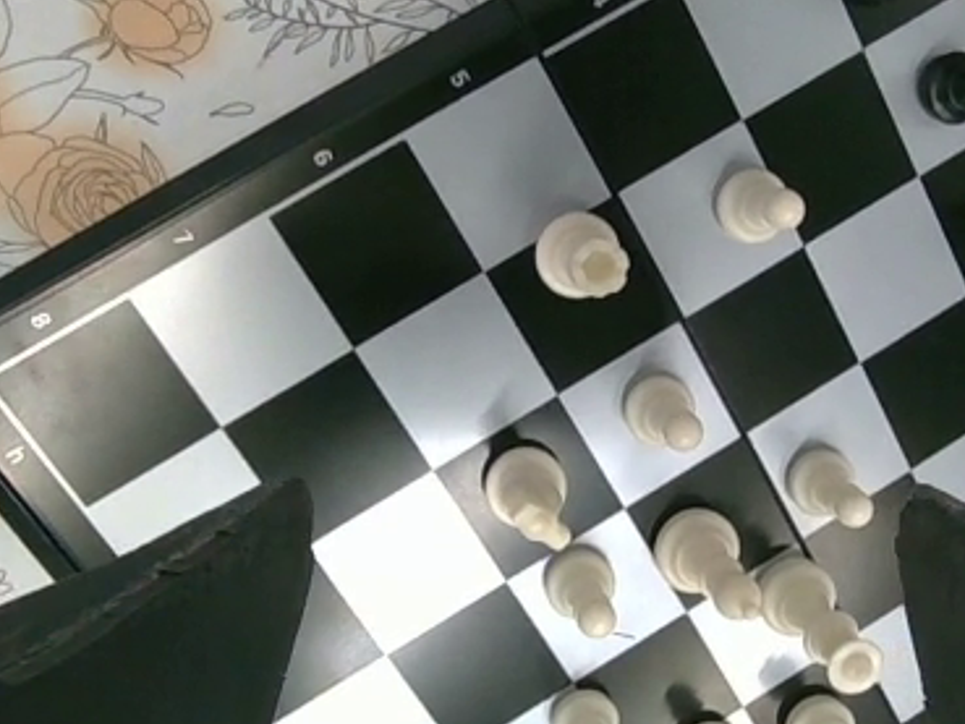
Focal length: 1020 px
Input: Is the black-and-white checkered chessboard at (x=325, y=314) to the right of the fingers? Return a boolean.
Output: False
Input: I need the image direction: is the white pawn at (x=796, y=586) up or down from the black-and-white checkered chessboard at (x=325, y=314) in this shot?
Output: Down.
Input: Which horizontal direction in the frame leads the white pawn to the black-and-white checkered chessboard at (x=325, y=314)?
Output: Left.
